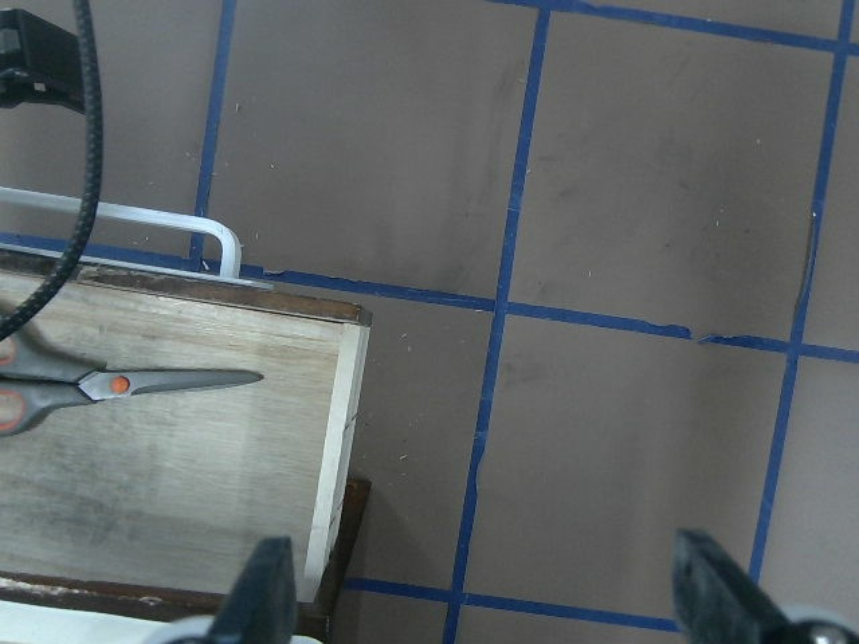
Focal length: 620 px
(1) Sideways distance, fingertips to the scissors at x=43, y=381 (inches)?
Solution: Left by 9.5 in
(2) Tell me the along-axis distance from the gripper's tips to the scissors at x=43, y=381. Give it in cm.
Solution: 20.3 cm
